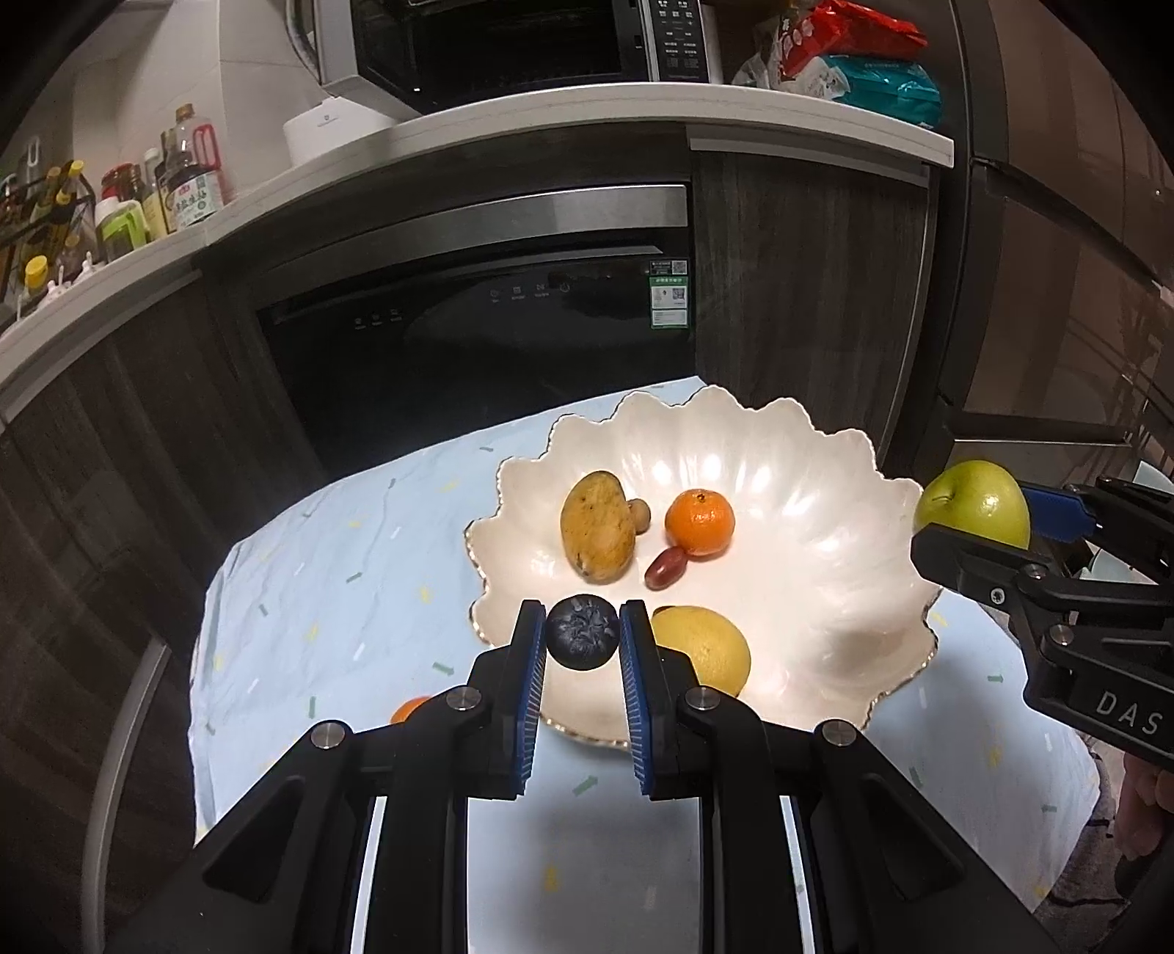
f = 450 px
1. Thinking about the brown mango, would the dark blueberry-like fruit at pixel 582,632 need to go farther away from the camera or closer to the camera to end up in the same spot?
Farther
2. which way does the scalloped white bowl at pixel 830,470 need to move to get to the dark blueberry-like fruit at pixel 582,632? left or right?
Left
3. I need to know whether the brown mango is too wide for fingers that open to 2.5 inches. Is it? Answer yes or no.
No
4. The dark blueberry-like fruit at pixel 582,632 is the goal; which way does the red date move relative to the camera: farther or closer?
Closer
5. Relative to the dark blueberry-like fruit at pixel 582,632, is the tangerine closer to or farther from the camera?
Farther
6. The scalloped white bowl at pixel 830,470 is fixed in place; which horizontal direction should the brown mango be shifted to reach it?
Right
